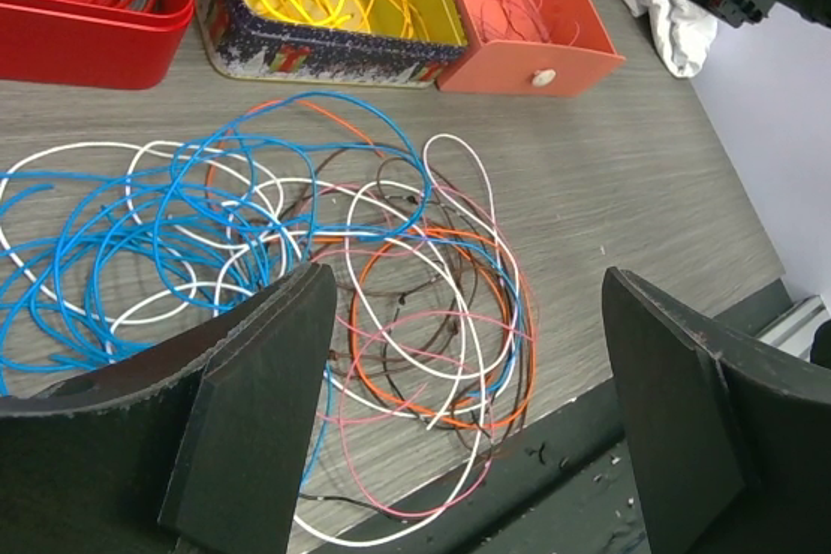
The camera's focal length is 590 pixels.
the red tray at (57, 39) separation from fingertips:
23.5 centimeters
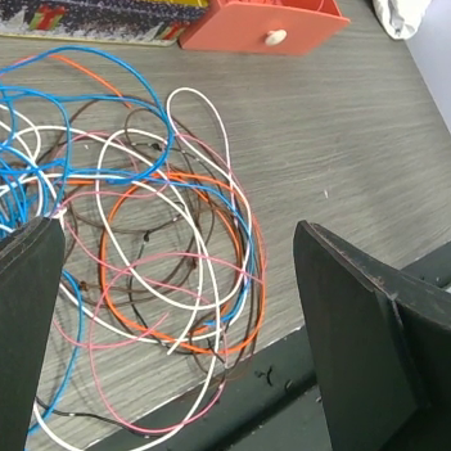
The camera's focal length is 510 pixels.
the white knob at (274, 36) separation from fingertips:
36.0 centimeters
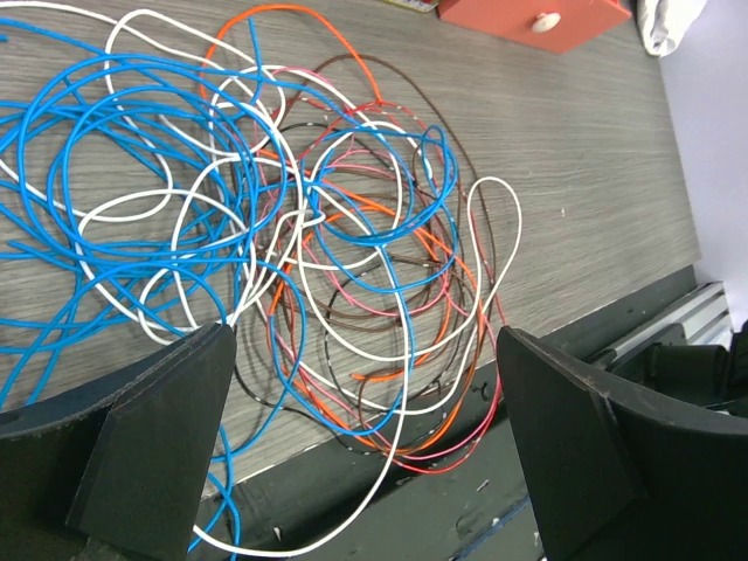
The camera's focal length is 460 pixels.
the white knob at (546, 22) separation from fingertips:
34.0 centimeters
